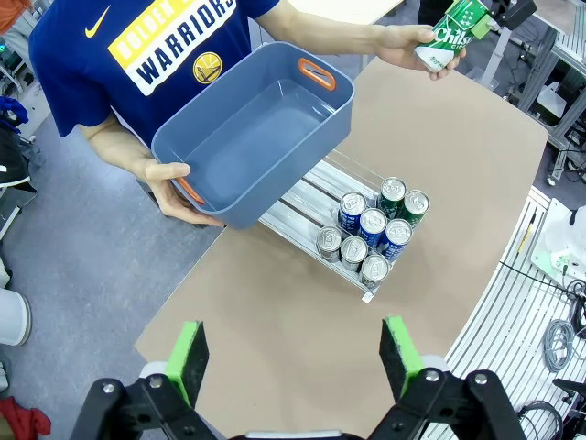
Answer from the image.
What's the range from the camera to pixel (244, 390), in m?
0.67 m.
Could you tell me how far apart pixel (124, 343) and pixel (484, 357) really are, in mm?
approx 1729 mm
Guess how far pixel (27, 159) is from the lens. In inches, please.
Looks like 80 in.
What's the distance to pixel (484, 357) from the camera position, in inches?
That's 29 in.
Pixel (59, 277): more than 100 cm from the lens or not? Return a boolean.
True
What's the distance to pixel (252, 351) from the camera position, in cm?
69 cm, roughly.
